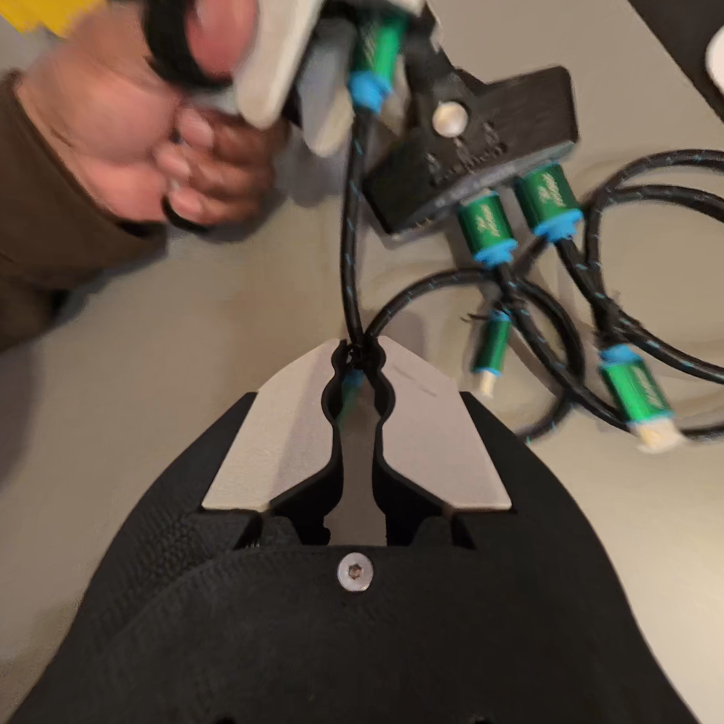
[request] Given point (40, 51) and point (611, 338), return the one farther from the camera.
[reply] Point (40, 51) is deeper.
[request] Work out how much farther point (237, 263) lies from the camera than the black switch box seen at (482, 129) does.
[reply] 0.071 metres, approximately.
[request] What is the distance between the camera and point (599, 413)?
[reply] Its depth is about 0.142 metres.
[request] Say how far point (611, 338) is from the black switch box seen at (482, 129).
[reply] Roughly 0.107 metres in a straight line.
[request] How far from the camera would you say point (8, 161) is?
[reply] 0.142 metres.
